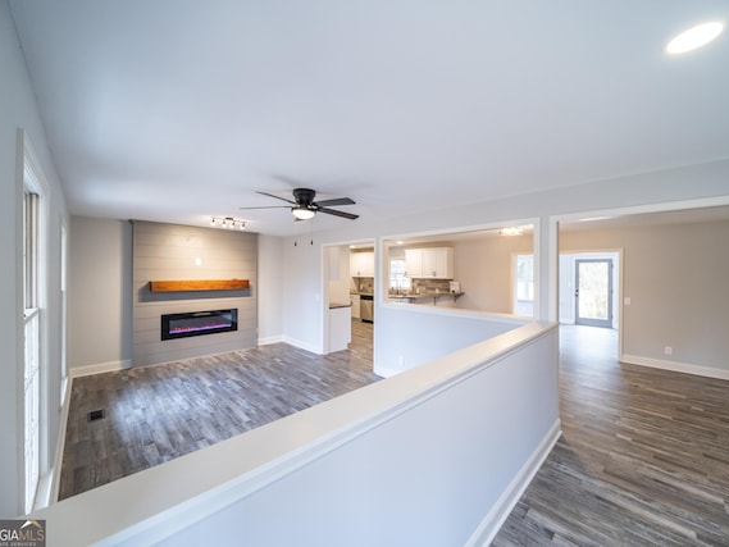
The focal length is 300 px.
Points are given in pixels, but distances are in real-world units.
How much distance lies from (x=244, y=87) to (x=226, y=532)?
5.58 feet

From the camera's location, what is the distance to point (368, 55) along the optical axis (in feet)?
4.06

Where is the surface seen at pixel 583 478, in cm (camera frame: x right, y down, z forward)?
(168, 157, 226)

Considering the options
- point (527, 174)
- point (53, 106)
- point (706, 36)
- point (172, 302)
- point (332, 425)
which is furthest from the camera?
point (172, 302)

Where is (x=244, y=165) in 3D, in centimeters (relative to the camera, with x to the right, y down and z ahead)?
(-98, -88, 252)

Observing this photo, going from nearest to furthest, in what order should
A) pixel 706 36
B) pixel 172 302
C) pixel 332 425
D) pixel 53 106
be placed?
pixel 332 425 → pixel 706 36 → pixel 53 106 → pixel 172 302

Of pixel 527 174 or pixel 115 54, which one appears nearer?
pixel 115 54

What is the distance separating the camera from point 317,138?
2.01m

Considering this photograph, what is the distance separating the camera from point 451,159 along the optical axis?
234 centimetres

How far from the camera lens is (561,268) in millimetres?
9183

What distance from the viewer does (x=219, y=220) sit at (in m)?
5.12

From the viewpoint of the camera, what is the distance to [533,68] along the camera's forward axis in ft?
4.25

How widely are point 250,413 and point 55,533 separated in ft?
10.9

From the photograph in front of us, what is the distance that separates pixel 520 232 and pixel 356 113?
4.44m

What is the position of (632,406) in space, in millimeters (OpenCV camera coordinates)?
(3140, 1559, 3439)

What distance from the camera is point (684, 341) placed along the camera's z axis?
4638 millimetres

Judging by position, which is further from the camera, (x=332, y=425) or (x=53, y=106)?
(x=53, y=106)

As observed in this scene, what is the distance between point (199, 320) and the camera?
19.5 ft

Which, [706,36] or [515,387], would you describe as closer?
[706,36]

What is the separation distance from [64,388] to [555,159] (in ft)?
19.3

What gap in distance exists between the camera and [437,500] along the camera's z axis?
4.54 feet

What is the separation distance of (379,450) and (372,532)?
286 millimetres

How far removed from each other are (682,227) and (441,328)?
4412mm
